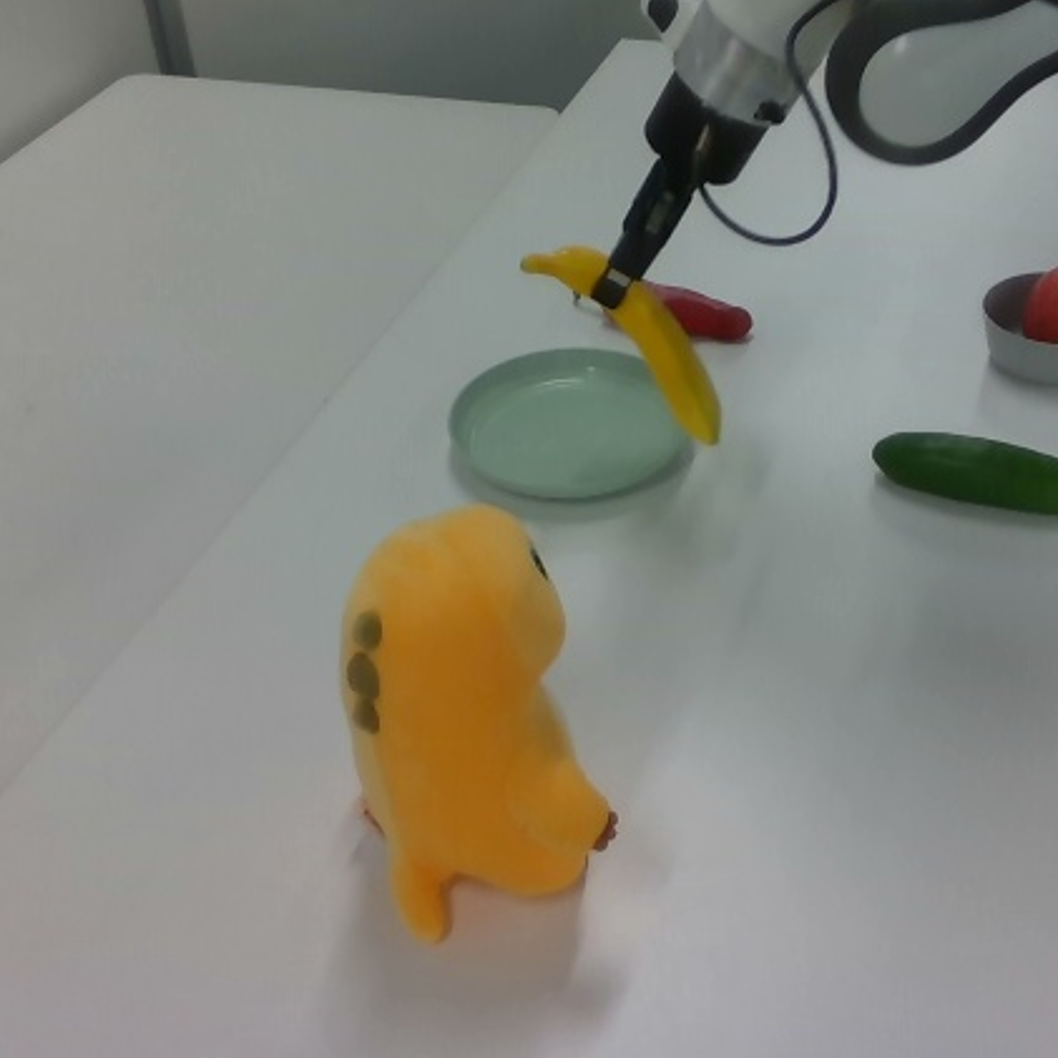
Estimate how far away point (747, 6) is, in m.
0.952
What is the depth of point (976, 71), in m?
0.853
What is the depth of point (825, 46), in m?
0.972
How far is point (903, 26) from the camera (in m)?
0.854
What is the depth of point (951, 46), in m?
0.848
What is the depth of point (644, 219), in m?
1.024
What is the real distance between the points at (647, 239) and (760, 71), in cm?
13.5
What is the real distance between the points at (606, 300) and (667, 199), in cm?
10.1
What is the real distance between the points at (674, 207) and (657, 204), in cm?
1.3
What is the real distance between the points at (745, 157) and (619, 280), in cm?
13.0
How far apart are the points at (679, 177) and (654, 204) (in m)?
0.026
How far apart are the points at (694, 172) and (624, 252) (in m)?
0.073
